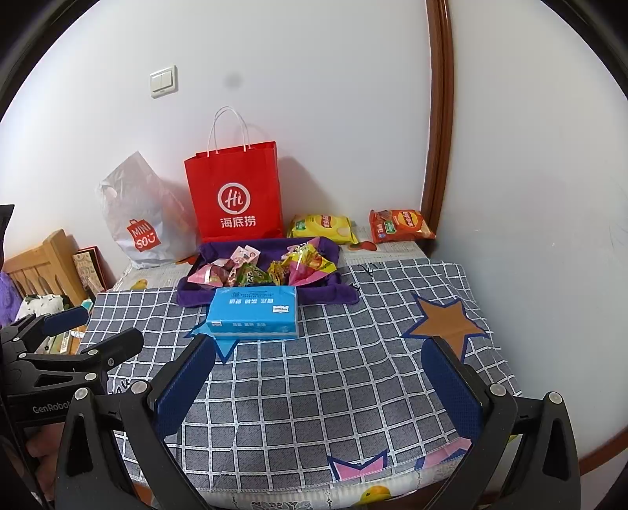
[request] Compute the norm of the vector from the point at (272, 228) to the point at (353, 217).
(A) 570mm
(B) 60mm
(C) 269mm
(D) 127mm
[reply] (C) 269mm
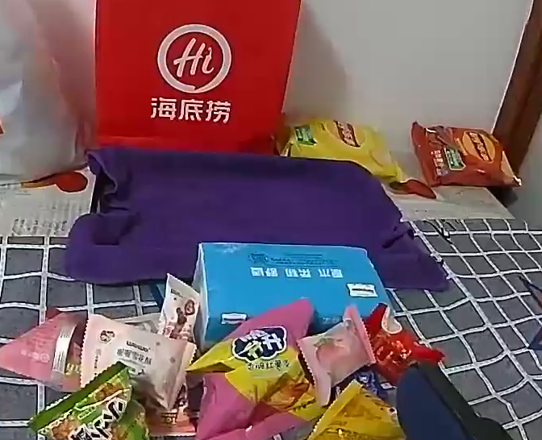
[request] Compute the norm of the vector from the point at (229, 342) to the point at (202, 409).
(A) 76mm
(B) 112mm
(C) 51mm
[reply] (C) 51mm
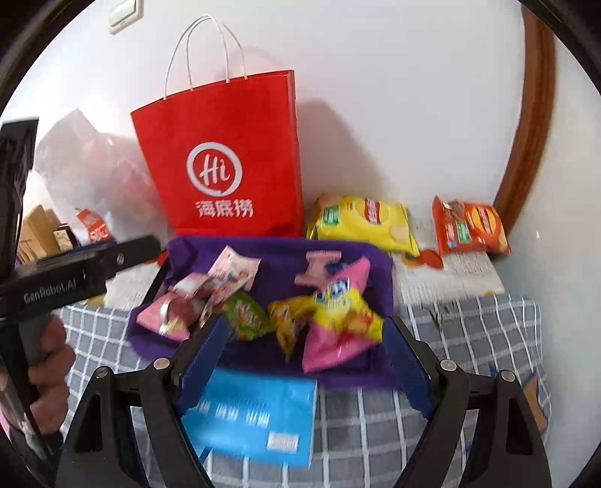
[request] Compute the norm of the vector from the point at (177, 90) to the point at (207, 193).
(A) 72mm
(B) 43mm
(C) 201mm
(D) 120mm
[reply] (C) 201mm
